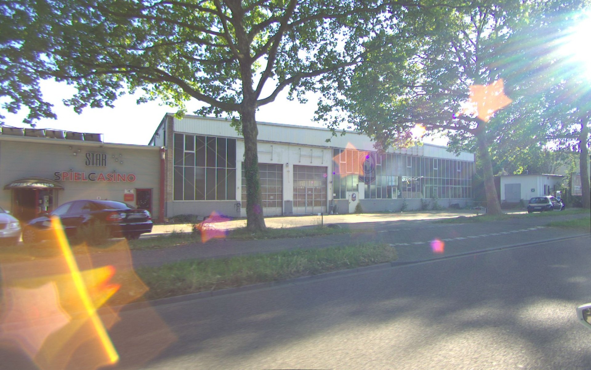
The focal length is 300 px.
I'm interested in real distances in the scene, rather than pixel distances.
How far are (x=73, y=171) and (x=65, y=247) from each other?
14.6 m

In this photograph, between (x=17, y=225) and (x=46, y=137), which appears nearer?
(x=17, y=225)

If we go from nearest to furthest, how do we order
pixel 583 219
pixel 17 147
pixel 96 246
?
pixel 96 246 < pixel 583 219 < pixel 17 147

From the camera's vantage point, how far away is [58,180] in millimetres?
19052

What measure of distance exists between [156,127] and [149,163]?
657cm

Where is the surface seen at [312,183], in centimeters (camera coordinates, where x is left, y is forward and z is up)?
(-142, 2960, 37)

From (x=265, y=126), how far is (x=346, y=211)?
11272mm

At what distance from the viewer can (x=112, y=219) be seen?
928 cm

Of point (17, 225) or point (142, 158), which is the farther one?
point (142, 158)

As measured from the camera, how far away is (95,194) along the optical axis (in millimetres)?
20067

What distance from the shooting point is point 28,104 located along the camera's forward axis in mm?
10073

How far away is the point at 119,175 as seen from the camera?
20.7 meters

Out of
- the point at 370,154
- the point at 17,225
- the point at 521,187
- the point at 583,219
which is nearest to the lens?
the point at 17,225

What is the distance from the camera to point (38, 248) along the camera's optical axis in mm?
7716

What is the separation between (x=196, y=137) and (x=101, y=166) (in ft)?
22.0

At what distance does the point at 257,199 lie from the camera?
10228mm

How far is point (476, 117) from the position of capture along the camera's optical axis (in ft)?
59.5

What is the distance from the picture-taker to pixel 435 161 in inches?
1528

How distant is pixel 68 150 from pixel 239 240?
1731cm

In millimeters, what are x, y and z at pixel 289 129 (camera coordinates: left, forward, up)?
(788, 27753, 5059)

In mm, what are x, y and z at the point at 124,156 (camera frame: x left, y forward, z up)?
(11974, 20974, 2026)

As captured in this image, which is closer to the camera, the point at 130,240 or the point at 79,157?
the point at 130,240

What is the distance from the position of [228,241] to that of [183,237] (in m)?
1.72
